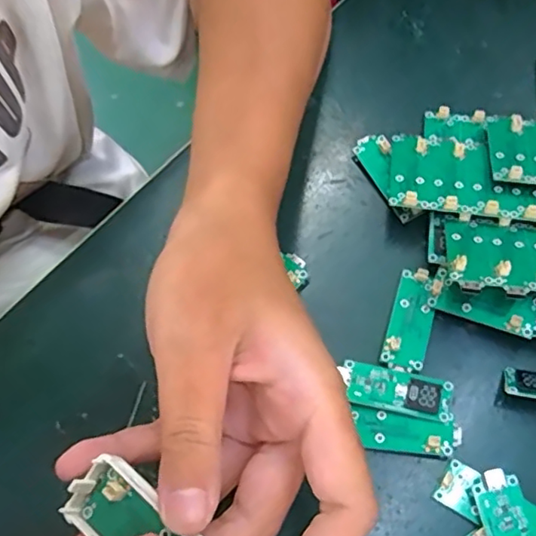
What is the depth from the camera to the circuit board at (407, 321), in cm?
26.6
